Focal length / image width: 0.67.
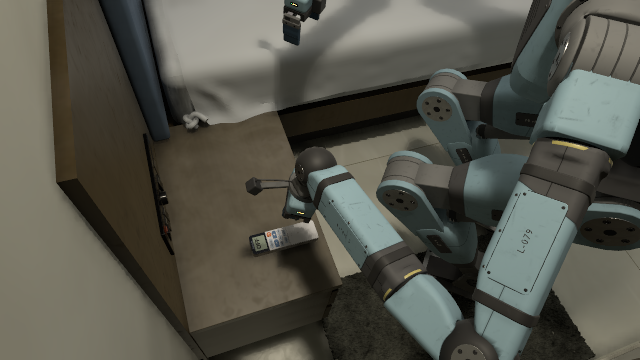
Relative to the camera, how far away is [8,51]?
0.368 meters

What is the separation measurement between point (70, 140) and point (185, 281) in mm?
656

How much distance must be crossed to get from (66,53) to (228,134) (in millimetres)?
767

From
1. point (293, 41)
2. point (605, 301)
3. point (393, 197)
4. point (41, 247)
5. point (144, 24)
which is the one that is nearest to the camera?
point (41, 247)

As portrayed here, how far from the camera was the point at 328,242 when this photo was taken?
150.7cm

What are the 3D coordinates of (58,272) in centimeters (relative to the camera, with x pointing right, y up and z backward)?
(-21.5, -7.6, -35.7)

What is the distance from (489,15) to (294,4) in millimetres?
763

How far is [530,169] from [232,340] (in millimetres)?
901

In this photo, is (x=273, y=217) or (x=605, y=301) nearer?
(x=273, y=217)

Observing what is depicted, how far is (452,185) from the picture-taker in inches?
40.81

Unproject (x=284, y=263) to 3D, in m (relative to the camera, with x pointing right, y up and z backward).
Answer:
(-0.087, -0.205, -1.067)

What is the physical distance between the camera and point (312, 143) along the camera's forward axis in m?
1.725

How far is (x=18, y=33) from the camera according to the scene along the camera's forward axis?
40.4cm

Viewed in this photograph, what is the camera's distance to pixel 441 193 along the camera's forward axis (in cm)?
106.9

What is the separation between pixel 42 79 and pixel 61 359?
0.279 metres

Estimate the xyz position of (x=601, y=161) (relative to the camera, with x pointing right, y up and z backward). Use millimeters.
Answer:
(339, 22, -524)

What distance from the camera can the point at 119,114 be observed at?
2.485 ft

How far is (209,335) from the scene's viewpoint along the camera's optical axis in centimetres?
104.2

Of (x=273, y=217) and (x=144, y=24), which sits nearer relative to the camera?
(x=273, y=217)

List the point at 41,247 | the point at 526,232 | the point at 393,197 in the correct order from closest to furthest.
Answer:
the point at 41,247, the point at 526,232, the point at 393,197

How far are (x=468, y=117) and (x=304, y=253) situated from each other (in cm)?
63.8

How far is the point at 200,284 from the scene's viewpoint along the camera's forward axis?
1.021m

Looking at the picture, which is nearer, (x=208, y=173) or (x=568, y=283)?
(x=208, y=173)
